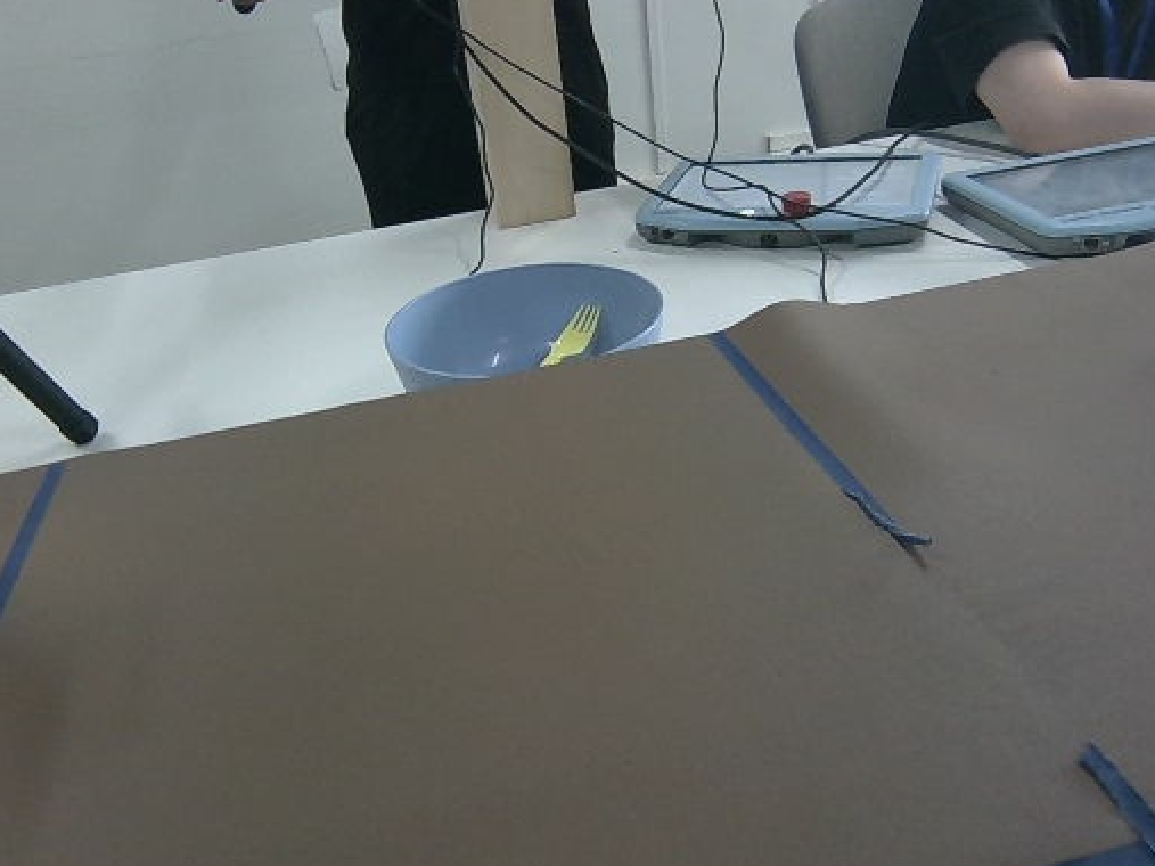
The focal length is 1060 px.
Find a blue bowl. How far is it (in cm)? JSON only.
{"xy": [490, 322], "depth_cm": 80.1}
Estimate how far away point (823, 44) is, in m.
1.570
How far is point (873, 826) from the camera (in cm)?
32.7
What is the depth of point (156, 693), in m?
0.422
